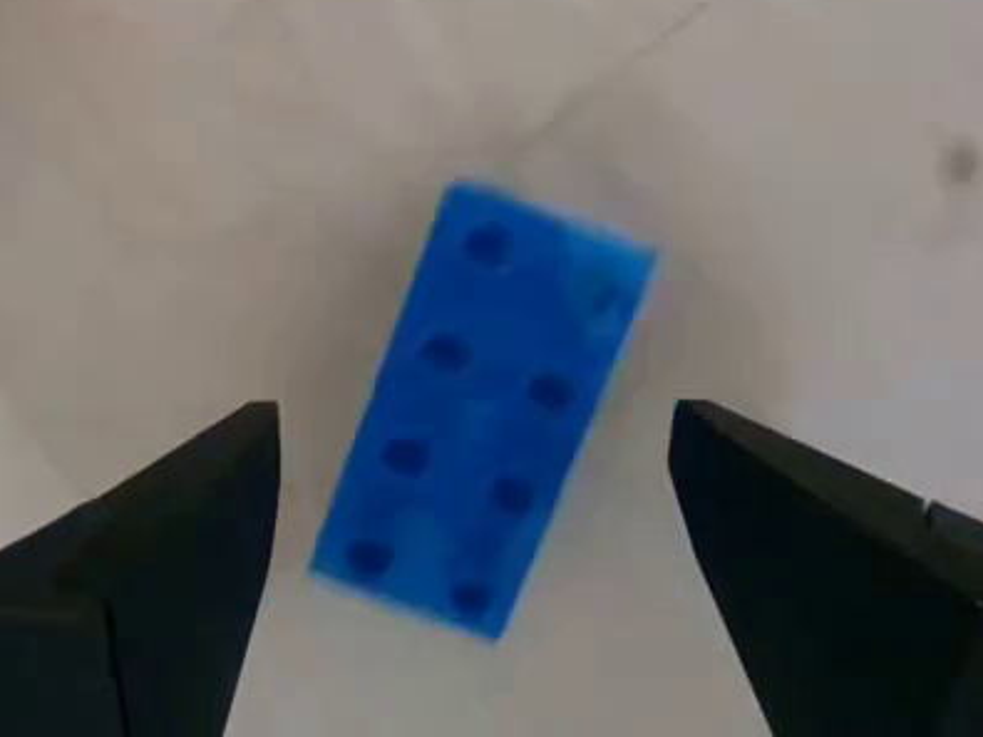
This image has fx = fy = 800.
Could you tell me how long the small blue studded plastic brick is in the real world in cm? 6.3
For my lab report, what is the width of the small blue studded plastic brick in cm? 3.1
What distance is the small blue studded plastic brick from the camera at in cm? 11.4
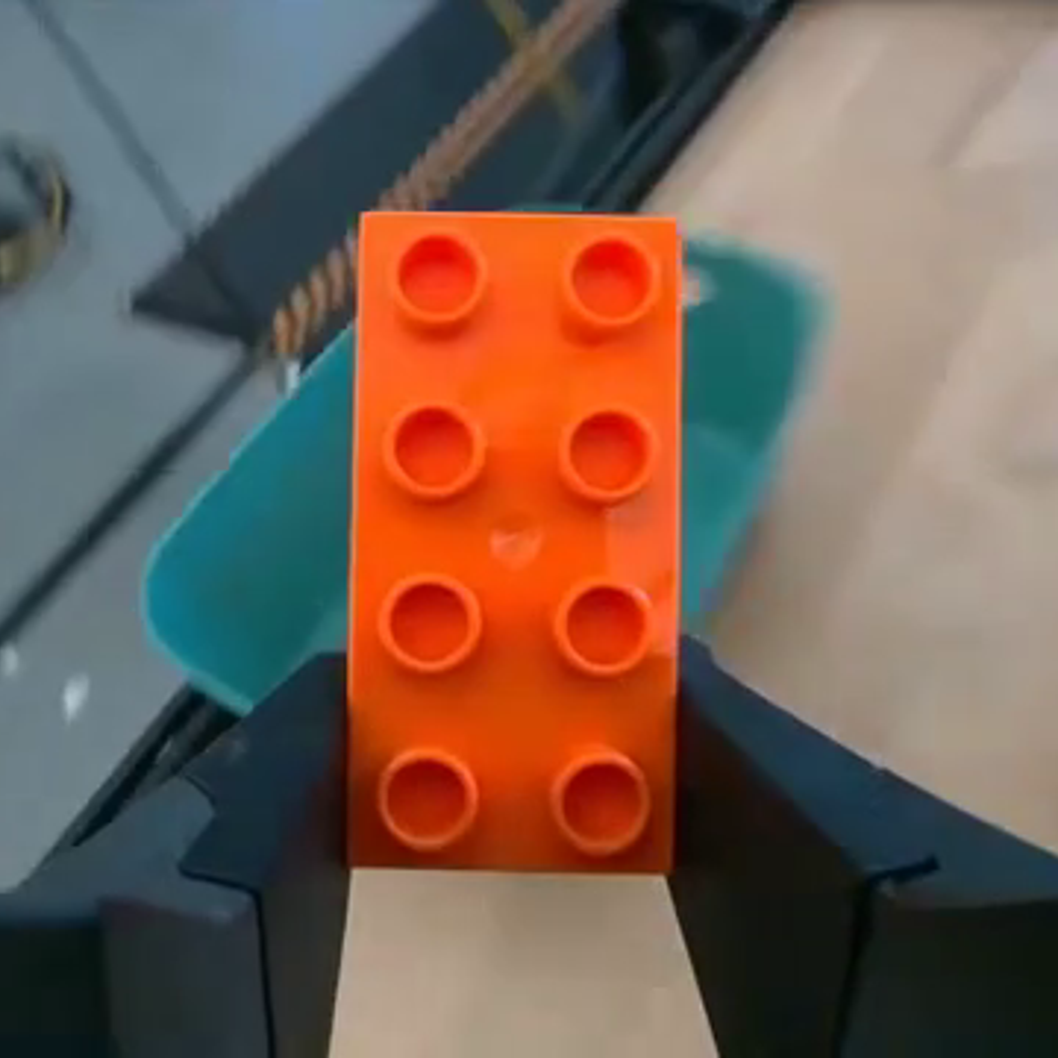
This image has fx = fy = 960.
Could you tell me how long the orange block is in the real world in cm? 6.2
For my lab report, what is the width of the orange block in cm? 3.0
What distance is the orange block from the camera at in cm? 8.8
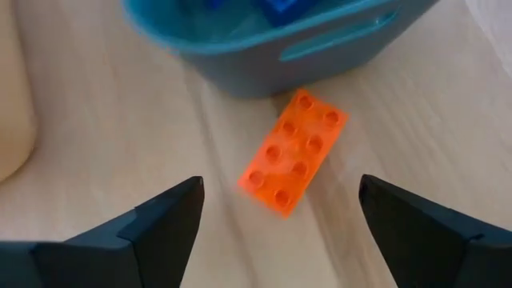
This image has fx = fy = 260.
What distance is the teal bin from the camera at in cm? 9.8
